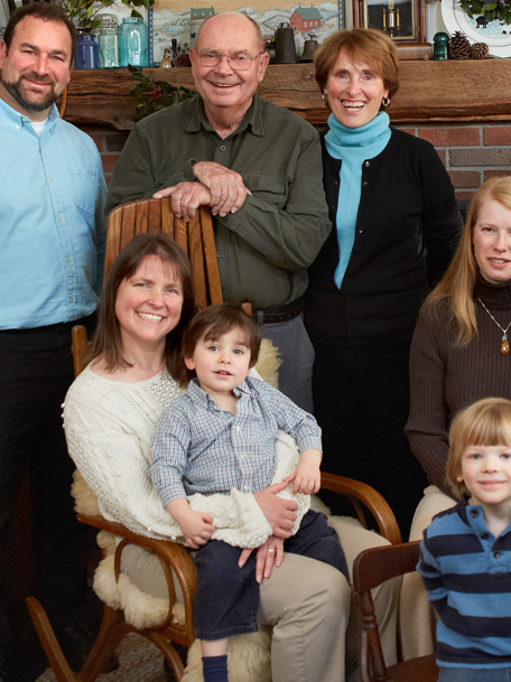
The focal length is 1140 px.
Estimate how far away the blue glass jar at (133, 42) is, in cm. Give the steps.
Edge pixels: (133, 18), (132, 66)
Actual size ≈ 17.5 cm
Apparent size = √((133 - 132)² + (66 - 18)²) = 48 px
Depth = focal length · actual size / apparent size = 1140 · 17.5 / 48 = 415.6 cm
